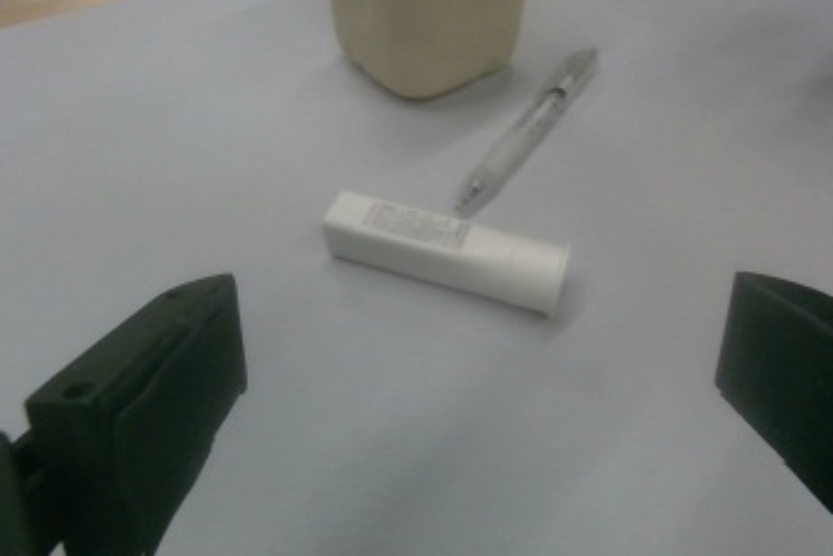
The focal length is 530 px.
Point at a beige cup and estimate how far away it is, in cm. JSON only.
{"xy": [427, 20], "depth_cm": 23.5}
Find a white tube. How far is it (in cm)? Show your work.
Location: (422, 243)
Opposite edges: (324, 218), (561, 282)
Size in the image = √((561 - 324)² + (282 - 218)²) = 245 px
Real size ≈ 8.8 cm
Depth = focal length · real size / size in the image = 530 · 8.8 / 245 = 19.0 cm
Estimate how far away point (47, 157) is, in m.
0.247
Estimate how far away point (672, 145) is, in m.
0.254
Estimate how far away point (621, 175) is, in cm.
24.1
